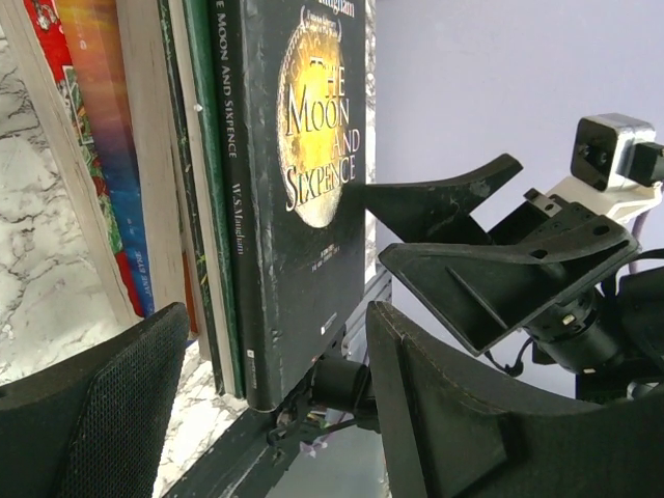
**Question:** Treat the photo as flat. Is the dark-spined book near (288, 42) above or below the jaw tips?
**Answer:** Above.

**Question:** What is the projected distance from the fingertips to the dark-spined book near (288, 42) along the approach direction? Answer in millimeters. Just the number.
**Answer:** 121

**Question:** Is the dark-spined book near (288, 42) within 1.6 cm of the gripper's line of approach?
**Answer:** Nope.

